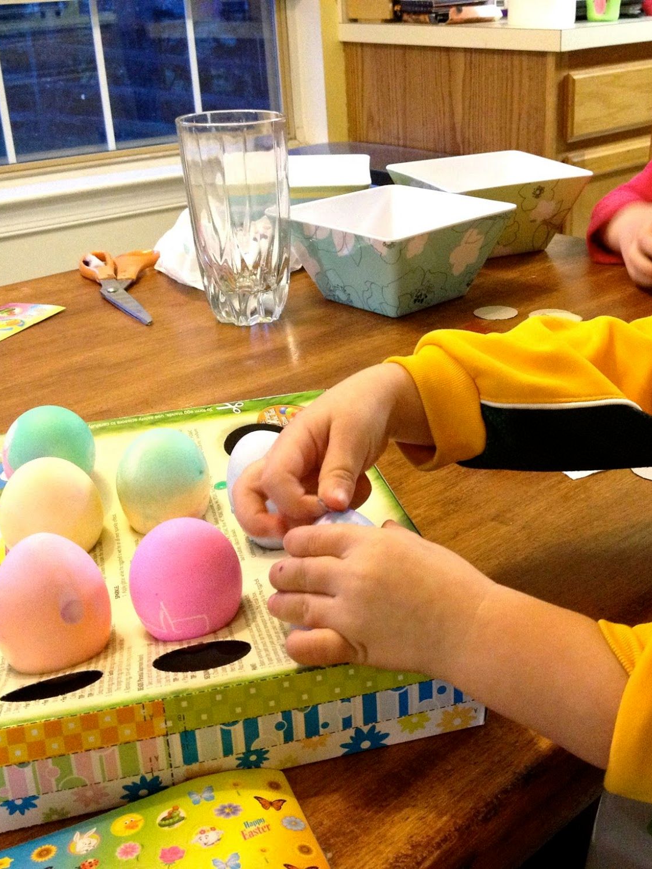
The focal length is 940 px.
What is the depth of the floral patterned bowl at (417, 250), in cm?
96.5
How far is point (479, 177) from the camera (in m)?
1.166
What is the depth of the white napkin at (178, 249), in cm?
107.2
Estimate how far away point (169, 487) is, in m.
0.546
